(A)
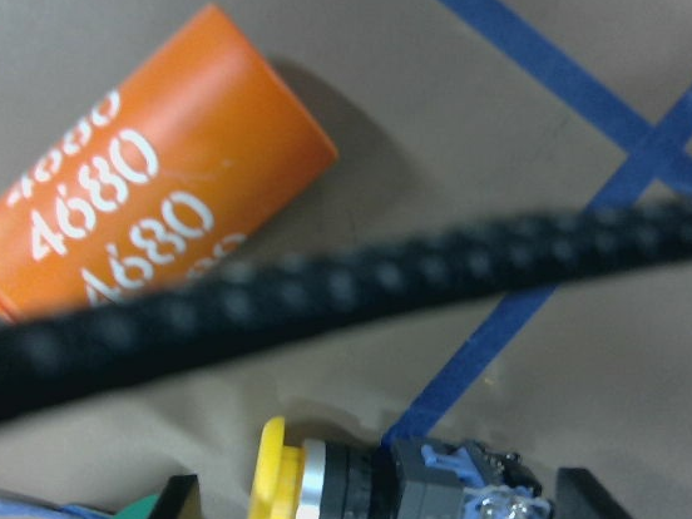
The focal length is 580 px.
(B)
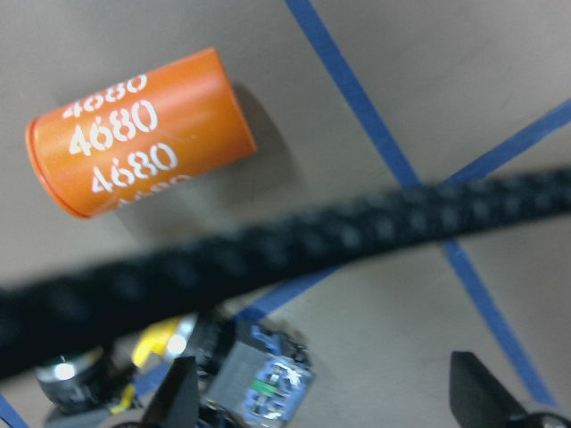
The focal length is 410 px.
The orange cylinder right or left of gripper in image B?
left
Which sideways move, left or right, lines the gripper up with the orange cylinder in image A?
left
